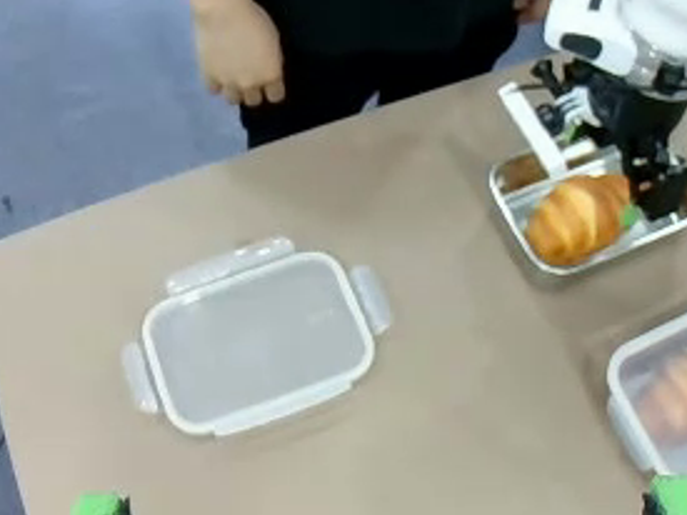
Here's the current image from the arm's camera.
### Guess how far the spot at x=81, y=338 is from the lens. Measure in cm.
78.7 centimeters or so.

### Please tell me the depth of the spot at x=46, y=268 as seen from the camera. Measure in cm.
The depth is 82.0 centimeters.

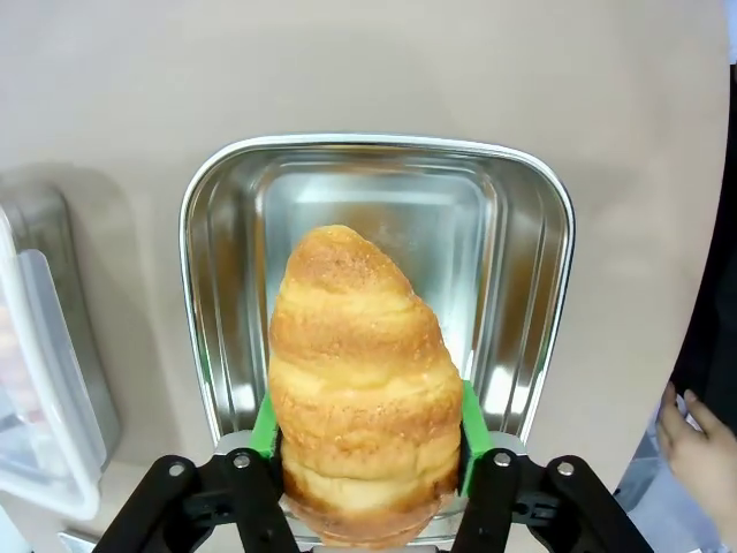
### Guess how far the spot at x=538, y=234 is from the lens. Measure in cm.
14.3 centimeters or so.

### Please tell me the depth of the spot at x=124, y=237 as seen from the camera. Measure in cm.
The depth is 17.8 centimeters.

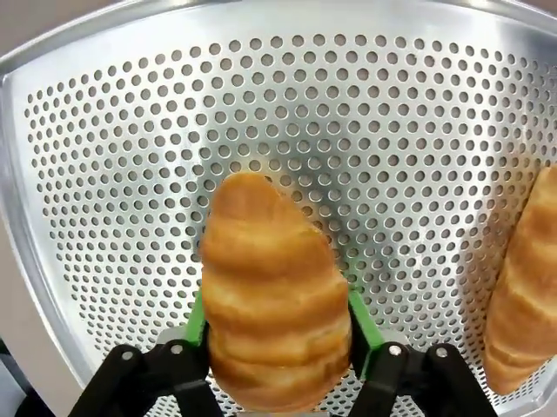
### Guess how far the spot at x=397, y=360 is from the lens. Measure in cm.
8.9 centimeters or so.

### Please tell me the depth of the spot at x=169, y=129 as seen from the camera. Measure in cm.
The depth is 12.3 centimeters.

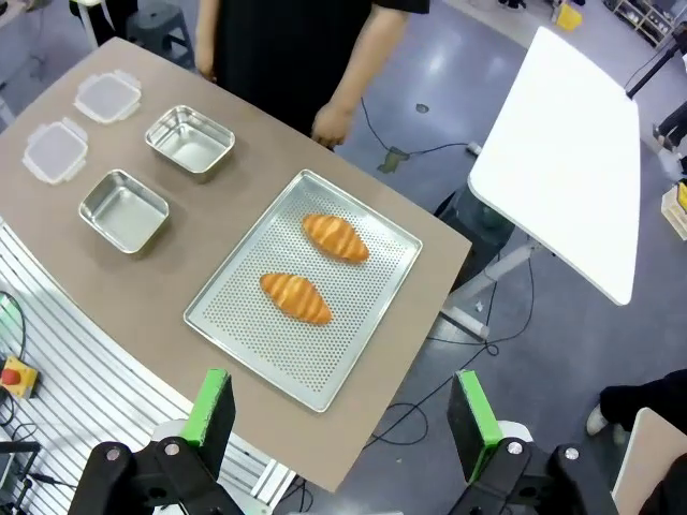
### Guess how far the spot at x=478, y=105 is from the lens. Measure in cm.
233.2 centimeters or so.

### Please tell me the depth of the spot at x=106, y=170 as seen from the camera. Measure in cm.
The depth is 74.1 centimeters.

